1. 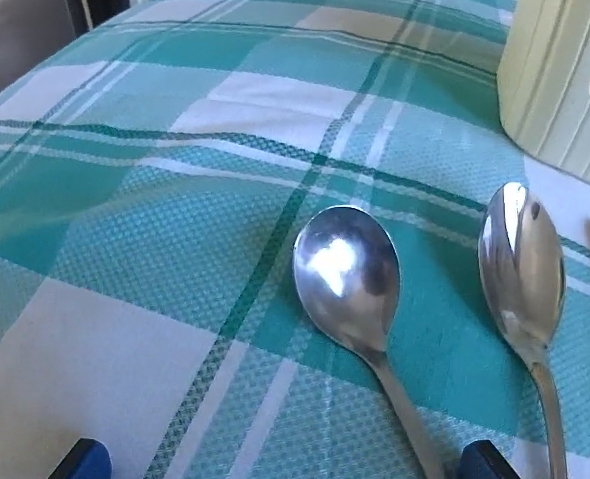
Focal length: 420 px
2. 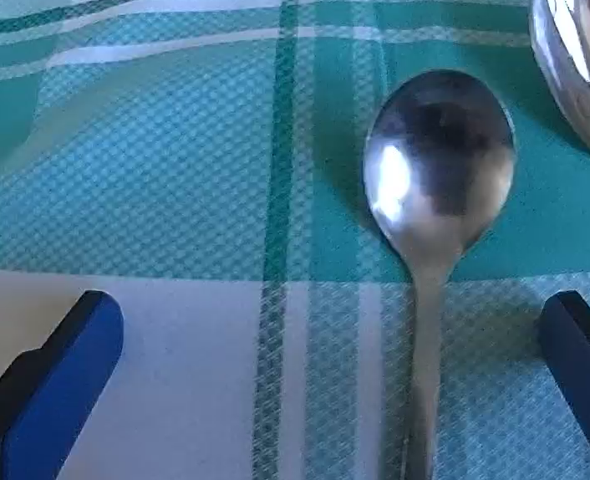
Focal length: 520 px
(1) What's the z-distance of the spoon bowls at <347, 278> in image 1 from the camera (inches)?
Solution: 4.9 inches
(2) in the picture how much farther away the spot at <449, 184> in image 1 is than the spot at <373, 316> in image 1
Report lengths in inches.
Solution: 2.2 inches
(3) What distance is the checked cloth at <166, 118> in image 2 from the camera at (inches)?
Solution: 5.4 inches
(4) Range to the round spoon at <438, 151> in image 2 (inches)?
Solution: 4.5 inches
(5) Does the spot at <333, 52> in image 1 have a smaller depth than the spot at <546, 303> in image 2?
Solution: no
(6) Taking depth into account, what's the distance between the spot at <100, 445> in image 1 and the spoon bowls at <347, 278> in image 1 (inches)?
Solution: 3.4 inches
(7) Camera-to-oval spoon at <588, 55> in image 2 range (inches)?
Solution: 4.4 inches
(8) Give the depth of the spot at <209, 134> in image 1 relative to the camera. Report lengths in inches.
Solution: 7.8 inches
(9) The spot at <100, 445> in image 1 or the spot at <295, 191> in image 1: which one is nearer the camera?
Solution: the spot at <100, 445> in image 1
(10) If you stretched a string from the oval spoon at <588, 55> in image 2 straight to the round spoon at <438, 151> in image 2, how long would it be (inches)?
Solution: 2.0 inches
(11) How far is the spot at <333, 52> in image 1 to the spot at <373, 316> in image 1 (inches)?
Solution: 8.4 inches
